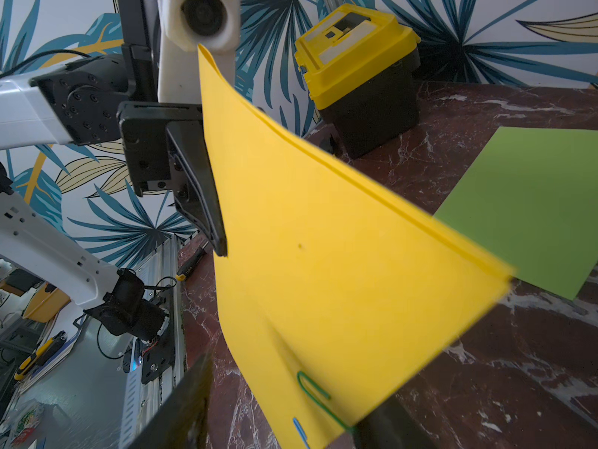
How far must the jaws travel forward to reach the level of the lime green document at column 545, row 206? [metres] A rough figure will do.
0.20 m.

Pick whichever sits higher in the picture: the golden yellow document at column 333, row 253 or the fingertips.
The golden yellow document at column 333, row 253.

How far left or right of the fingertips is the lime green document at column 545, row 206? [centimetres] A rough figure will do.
Right 30 cm.

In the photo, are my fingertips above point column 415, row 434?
Yes.

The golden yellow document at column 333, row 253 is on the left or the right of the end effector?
Right.

